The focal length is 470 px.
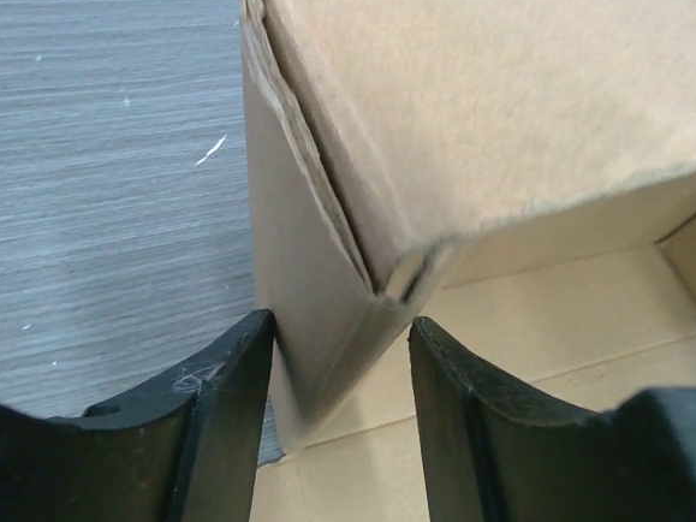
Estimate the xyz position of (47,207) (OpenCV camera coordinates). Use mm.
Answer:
(-152, -27, 236)

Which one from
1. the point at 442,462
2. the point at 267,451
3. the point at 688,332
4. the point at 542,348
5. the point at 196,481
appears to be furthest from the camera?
the point at 688,332

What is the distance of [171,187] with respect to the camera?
25.2cm

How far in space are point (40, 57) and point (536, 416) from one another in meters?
0.31

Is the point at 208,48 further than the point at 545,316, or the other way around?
the point at 208,48

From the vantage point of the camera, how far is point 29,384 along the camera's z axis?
20.7 cm

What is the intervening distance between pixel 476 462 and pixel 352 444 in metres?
0.16

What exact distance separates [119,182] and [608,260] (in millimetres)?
287

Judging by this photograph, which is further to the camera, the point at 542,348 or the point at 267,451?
the point at 542,348

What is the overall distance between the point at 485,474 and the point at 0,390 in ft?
0.73

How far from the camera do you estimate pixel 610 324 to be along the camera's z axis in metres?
0.27

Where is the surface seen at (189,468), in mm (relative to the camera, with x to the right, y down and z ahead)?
(-24, 31, 70)

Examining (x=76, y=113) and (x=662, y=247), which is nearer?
(x=76, y=113)

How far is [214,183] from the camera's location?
0.845 feet

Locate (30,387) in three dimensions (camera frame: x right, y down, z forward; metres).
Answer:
(-0.142, 0.057, 0.206)

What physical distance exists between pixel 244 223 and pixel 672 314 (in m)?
0.26

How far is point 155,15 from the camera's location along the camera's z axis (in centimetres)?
28.9

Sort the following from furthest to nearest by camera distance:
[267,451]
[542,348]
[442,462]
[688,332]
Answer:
[688,332], [542,348], [267,451], [442,462]

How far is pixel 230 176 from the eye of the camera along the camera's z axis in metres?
0.26

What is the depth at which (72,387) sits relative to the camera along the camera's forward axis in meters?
0.21

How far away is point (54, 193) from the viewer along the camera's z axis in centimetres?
23.9

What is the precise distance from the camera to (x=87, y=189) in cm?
24.3

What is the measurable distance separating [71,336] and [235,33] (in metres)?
0.20
